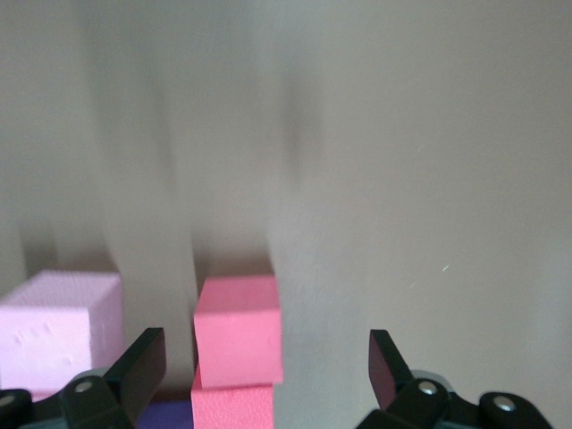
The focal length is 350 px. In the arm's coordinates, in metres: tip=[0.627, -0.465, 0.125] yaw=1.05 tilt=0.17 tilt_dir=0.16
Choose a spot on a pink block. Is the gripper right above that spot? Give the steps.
Pink block: at (237, 313)
Spot straight below the gripper: (259, 258)
Offset right in the image ~ -0.017 m
Offset up in the image ~ -0.013 m
Image right, in the arm's axes = (cos(yaw), sin(yaw)) = (cos(1.05), sin(1.05)) = (0.498, 0.867)
Image up, in the arm's axes = (-sin(yaw), cos(yaw)) = (-0.867, 0.498)
Move = offset right * image right + offset up * image up = -0.017 * (0.498, 0.867) + (-0.013) * (-0.867, 0.498) = (0.003, -0.021) m
Goal = tip + move = (0.627, -0.465) + (0.003, -0.021) = (0.630, -0.486) m
Length of the move = sqrt(0.003**2 + (-0.021)**2) = 0.021 m
Lined up (within 0.02 m)? 0.021 >= 0.02, so no
